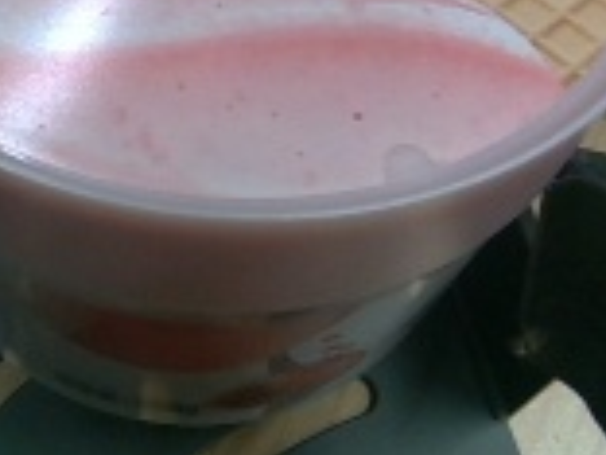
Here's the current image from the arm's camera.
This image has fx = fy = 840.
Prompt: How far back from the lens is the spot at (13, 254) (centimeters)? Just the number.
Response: 7.3

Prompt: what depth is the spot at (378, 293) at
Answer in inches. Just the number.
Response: 3.2

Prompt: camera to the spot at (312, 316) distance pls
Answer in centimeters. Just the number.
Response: 8.2

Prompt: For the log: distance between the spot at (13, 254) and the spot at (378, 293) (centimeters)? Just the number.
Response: 3.4

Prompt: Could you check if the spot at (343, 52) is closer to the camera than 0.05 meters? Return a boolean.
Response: false

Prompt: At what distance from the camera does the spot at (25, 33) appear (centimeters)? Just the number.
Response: 6.3

